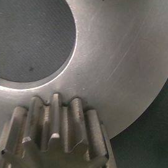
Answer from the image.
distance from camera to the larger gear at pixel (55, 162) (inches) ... 3.4
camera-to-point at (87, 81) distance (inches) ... 4.3
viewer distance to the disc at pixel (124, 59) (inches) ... 4.2
